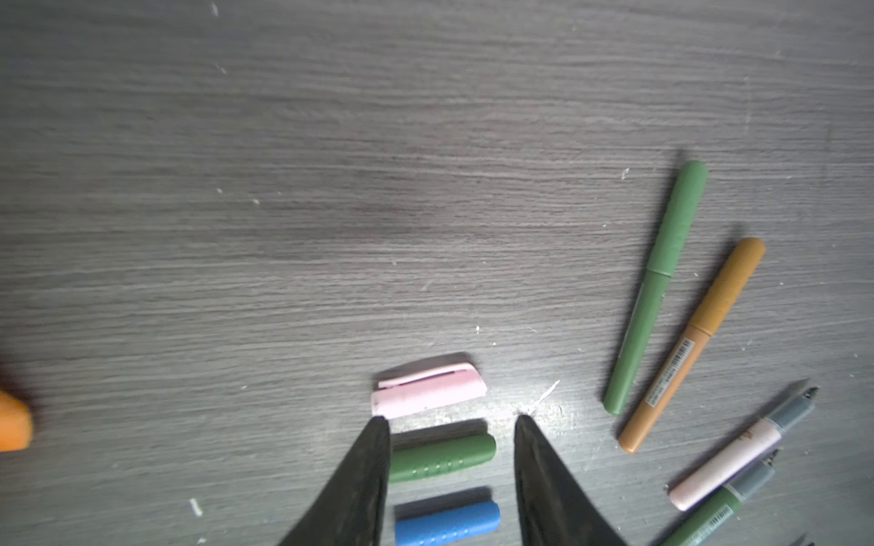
If you walked around to the far side and faced the camera, would the blue cap at (446, 522) be on your right or left relative to the orange-brown pen at (693, 345)? Right.
Wiping the photo from its right edge toward its left edge, which gets reached sooner, the pink cap at (428, 390) or the orange-brown pen at (693, 345)? The orange-brown pen.
A horizontal line sweeps down the photo from the top edge. Which of the green pen at (654, 288) or the pink cap at (428, 390) does it touch first? The green pen.
